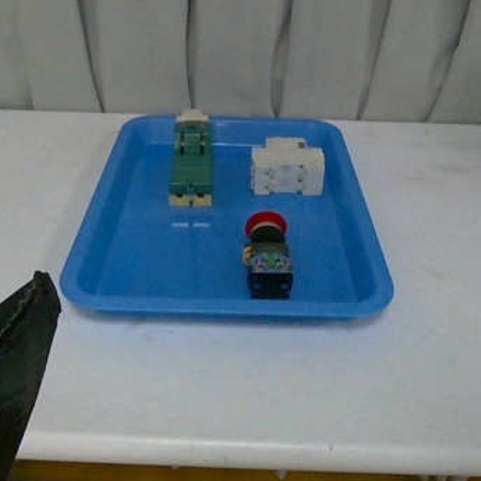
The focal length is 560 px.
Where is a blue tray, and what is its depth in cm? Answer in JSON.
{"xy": [145, 255], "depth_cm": 51.0}
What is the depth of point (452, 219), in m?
0.568
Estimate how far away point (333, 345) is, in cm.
42.5
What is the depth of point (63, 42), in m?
0.695
